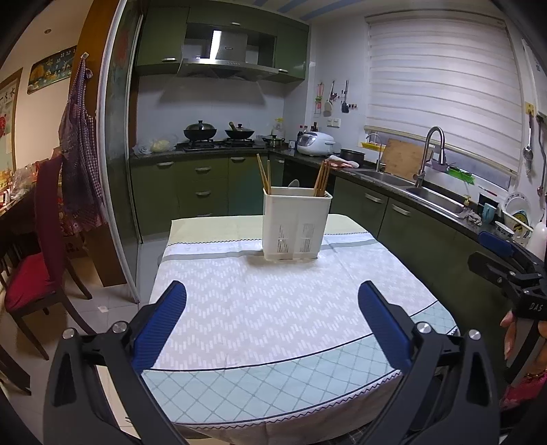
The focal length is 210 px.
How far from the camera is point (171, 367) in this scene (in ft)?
0.734

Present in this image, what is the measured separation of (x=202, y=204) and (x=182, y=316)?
165.2 cm

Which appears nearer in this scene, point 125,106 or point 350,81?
point 125,106

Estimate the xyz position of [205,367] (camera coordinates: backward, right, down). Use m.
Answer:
(-0.235, -0.093, 0.199)

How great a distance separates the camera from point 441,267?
719 mm

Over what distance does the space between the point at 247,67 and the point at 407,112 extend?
145.8 centimetres

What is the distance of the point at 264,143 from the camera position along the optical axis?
224.1 centimetres

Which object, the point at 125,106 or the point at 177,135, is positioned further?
the point at 177,135

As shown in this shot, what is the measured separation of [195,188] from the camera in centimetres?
175.2

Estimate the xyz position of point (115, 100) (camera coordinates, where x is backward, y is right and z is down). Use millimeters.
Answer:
(-874, -985, -786)

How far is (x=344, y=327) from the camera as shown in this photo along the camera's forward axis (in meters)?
0.317

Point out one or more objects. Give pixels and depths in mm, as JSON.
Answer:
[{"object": "white plastic utensil holder", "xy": [295, 224], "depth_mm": 447}, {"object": "sink", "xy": [434, 198], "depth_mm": 956}, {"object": "white patterned cloth", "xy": [274, 301], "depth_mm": 371}]

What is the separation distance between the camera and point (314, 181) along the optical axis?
1452 millimetres

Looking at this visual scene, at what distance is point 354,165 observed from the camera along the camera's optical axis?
131.9 centimetres

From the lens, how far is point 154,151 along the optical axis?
5.214 ft

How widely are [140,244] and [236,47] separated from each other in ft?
6.965

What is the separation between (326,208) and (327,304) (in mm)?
200
